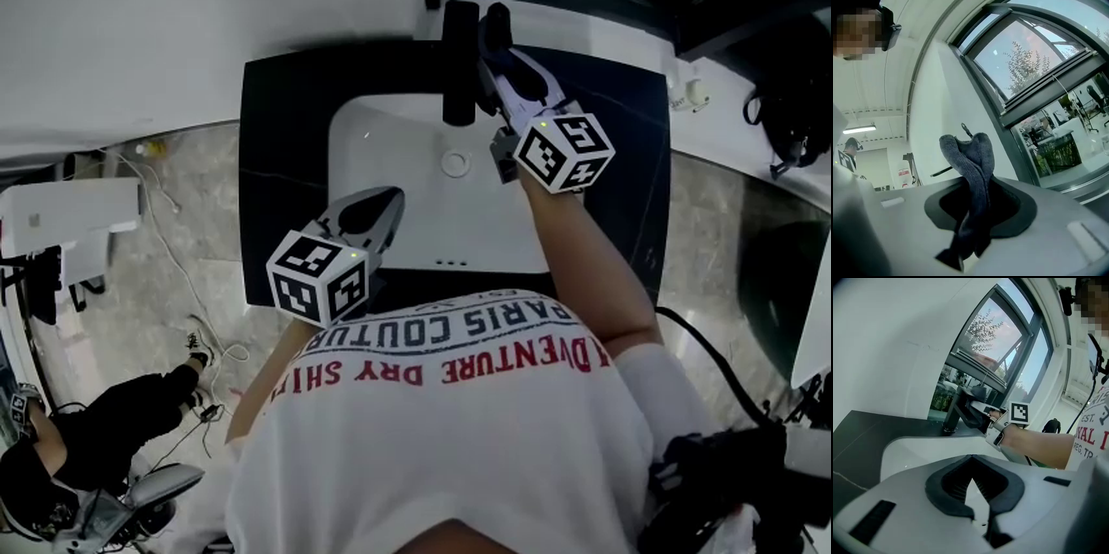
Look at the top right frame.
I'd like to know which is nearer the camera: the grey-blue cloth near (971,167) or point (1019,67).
the grey-blue cloth near (971,167)
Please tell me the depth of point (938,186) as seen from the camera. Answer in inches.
2.9 in
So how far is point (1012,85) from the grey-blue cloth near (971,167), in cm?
57.4 cm
